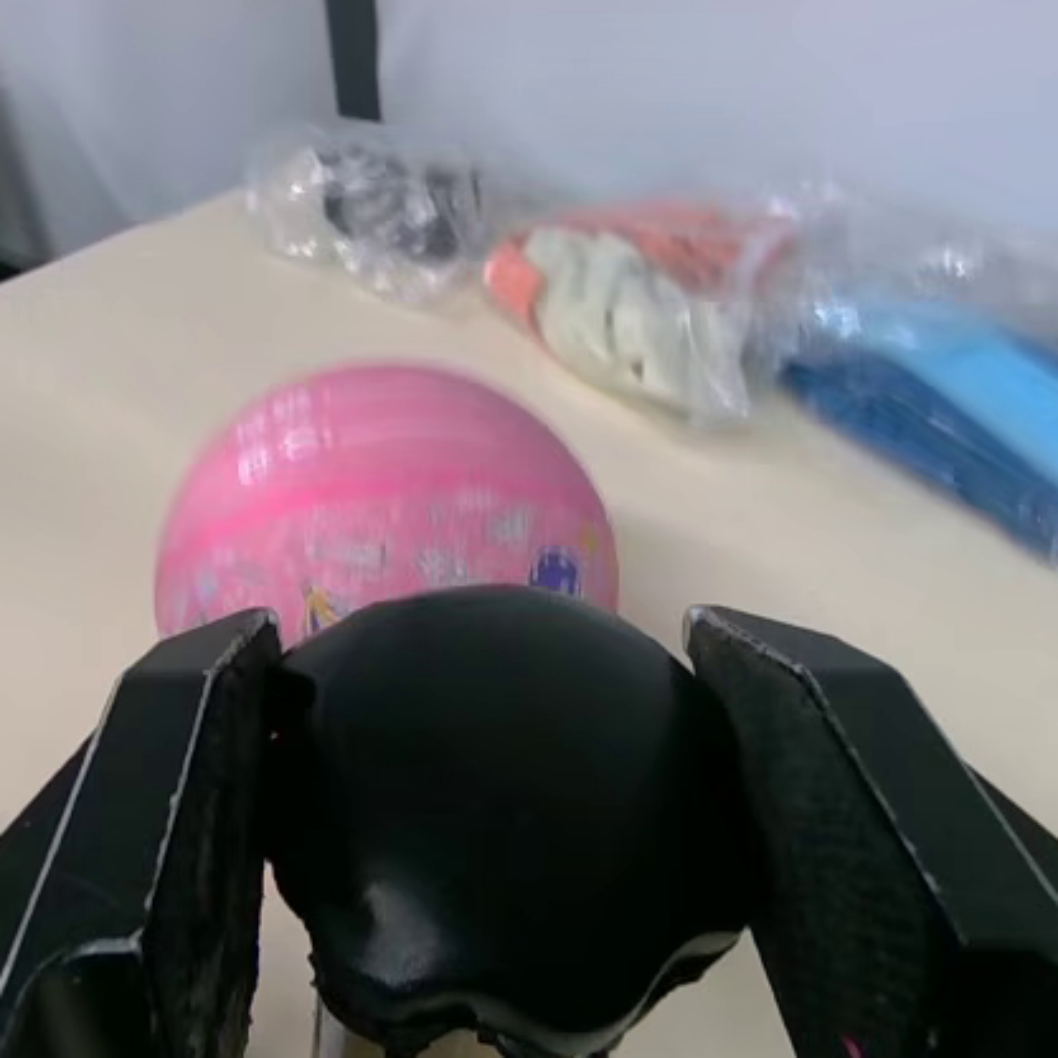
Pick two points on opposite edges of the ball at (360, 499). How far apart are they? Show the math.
True span ≈ 15.9 cm
Edge pixels: (166, 521), (587, 475)
Span in the image = √((587 − 166)² + (521 − 475)²) = 424 px
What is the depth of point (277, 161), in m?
0.799
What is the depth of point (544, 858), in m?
0.073
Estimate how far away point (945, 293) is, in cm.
58.3
